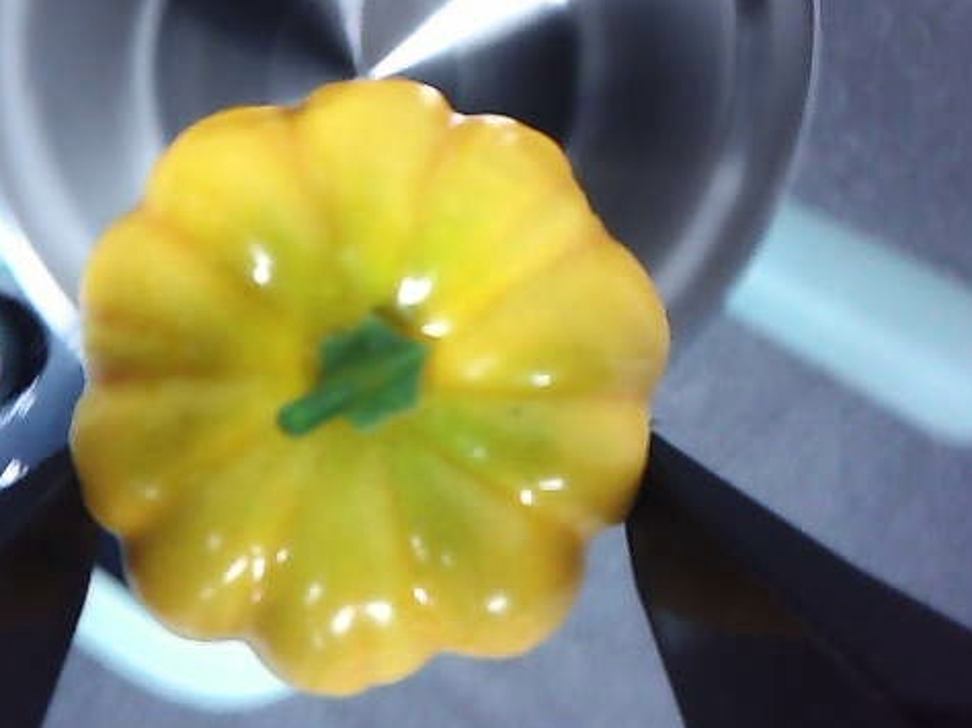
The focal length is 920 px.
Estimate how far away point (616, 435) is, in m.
0.106
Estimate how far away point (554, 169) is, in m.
0.112
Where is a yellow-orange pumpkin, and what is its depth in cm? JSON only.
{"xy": [363, 378], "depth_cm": 10.6}
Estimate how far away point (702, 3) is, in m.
0.185
